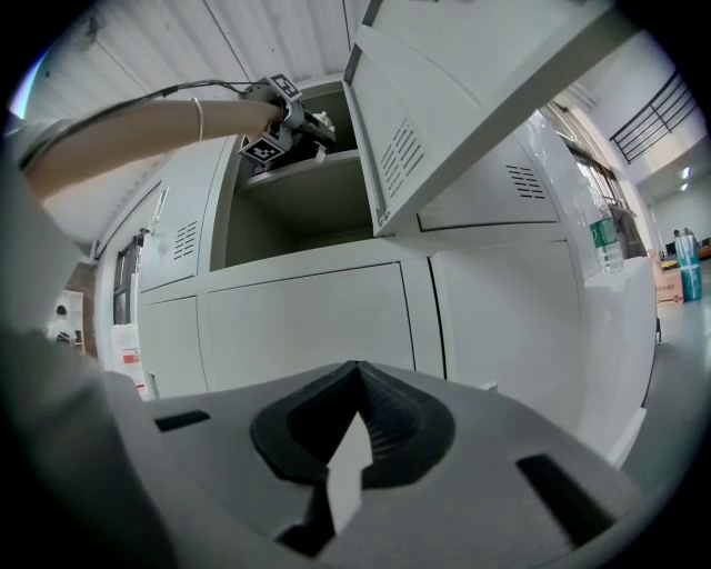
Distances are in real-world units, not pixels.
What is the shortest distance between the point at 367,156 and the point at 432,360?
262mm

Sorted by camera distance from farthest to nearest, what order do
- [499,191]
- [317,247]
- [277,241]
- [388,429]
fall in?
[317,247] > [277,241] > [499,191] > [388,429]

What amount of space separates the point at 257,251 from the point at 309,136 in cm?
25.9

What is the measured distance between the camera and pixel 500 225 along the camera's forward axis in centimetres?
16.8

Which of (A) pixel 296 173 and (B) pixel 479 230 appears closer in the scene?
(B) pixel 479 230

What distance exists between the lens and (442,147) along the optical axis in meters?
0.08

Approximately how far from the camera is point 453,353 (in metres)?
0.15

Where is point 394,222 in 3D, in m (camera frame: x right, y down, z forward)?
(0.036, -0.056, 0.155)

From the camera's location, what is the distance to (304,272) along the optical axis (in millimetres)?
182

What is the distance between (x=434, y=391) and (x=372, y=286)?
119 millimetres

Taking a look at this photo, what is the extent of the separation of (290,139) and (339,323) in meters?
0.30

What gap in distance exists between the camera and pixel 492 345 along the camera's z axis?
0.15m

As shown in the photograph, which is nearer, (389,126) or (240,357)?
(389,126)

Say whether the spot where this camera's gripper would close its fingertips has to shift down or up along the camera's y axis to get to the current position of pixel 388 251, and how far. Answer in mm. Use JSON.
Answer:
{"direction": "up", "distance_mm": 84}

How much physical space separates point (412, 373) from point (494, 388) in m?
0.15

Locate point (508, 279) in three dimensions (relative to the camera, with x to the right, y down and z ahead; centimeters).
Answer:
(17.4, -0.1, 15.5)

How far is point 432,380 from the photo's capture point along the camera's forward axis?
0.07m

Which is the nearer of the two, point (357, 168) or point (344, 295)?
point (344, 295)

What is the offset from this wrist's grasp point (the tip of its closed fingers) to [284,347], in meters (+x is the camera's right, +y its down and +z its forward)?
(-0.074, 0.022, 0.066)

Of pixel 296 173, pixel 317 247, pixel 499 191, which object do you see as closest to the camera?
pixel 499 191

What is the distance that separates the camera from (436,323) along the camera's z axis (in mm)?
161

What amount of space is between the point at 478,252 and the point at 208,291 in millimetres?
352

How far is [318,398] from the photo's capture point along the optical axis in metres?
0.07

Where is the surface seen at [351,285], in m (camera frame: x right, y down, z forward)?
(-0.006, 0.005, 0.175)

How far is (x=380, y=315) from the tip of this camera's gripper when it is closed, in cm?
7.1

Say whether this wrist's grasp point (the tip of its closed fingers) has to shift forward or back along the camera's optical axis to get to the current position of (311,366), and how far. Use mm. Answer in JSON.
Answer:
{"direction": "forward", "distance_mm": 60}

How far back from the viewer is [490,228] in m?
0.17
